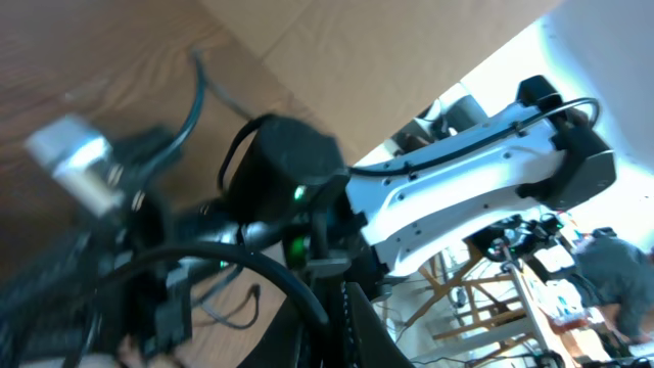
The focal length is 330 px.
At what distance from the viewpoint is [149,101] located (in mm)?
530

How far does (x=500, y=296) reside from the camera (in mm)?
2462

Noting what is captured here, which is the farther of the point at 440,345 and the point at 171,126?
the point at 440,345

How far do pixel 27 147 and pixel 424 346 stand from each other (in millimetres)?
2422

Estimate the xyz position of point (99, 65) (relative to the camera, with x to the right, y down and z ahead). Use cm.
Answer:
(-35.0, -18.0, 49.9)

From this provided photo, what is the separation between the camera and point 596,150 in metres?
0.257

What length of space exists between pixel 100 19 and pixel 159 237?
0.556 m

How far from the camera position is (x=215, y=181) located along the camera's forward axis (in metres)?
0.537

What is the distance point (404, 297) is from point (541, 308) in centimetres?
111.4

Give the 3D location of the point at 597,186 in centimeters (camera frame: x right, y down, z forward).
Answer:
(24.2, 0.2, 29.7)

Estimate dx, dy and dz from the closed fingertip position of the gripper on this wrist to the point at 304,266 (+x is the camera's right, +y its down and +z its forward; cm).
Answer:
(-2.0, 3.2, 17.1)

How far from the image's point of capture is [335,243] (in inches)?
10.96

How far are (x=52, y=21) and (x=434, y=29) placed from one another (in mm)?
760

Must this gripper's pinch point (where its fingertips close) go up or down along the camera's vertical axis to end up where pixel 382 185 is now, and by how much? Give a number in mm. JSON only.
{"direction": "up", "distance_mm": 33}

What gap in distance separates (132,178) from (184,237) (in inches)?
2.08

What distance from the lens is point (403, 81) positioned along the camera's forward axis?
0.897 m

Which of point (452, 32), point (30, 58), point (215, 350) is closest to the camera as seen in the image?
point (215, 350)

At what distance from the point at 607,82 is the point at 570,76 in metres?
0.329

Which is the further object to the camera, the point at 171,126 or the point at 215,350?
the point at 171,126

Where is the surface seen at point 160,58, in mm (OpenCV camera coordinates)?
(-315, -235, 614)

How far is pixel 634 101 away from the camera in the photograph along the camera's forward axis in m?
3.094

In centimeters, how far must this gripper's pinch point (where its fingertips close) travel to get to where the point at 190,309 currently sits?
14.5

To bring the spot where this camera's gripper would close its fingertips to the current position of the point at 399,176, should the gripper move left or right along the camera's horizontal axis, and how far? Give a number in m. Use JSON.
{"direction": "right", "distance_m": 0.061}

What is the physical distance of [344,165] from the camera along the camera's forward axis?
23.5 cm

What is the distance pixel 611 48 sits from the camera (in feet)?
9.502

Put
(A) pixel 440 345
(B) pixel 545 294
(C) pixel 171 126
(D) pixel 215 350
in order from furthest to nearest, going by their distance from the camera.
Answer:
(A) pixel 440 345 > (B) pixel 545 294 > (C) pixel 171 126 > (D) pixel 215 350

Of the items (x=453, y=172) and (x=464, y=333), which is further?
(x=464, y=333)
